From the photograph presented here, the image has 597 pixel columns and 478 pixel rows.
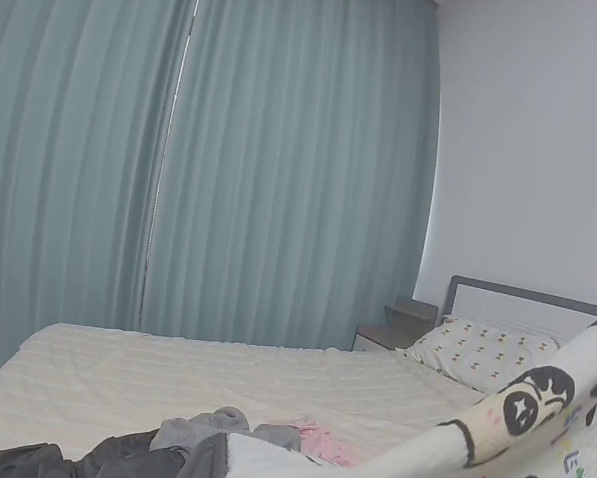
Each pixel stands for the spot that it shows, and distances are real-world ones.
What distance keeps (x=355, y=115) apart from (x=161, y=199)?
1.173 metres

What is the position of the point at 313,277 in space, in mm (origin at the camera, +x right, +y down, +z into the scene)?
(84, 202, 1686)

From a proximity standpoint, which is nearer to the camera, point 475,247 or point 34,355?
point 34,355

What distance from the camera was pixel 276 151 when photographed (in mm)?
1567

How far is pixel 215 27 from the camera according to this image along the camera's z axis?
140.9 centimetres

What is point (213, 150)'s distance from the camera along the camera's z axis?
4.666 feet

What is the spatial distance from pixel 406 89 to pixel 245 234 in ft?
4.667

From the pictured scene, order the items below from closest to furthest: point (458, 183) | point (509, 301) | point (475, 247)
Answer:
point (509, 301) < point (475, 247) < point (458, 183)

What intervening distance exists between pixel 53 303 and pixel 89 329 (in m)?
0.367

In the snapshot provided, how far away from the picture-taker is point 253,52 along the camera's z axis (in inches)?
58.87

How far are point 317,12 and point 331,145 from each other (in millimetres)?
825

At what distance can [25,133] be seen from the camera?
103.7cm

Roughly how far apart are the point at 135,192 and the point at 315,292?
3.421 feet

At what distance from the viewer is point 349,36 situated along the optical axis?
1.761m

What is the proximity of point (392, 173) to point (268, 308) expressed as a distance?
3.600ft

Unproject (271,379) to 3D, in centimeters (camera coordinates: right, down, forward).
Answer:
(-7.5, 44.5, 93.6)

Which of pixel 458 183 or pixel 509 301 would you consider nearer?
pixel 509 301

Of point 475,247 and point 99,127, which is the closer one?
point 99,127

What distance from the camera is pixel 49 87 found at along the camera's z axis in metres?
1.071

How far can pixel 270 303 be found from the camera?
1577 mm

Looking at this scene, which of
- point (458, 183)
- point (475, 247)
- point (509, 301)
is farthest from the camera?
point (458, 183)

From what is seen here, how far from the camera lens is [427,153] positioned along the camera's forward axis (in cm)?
204.4

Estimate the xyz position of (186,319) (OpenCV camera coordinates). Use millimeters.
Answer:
(-528, 381, 1387)
